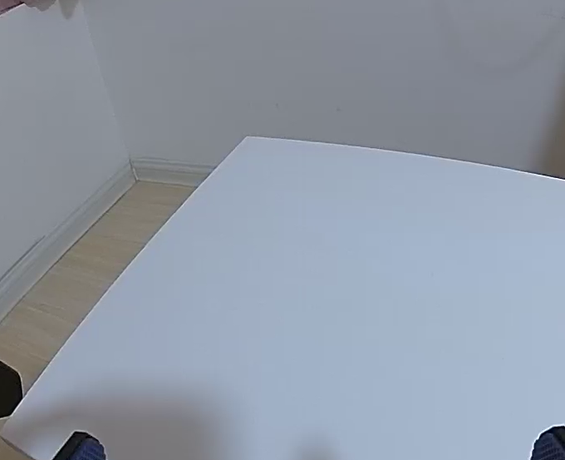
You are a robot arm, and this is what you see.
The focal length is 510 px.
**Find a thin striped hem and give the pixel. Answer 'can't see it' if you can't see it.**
can't see it

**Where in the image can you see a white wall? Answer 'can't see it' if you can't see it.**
[274, 4]

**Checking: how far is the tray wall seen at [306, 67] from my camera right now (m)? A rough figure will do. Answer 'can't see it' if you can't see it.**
can't see it

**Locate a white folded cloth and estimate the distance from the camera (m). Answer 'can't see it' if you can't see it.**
can't see it

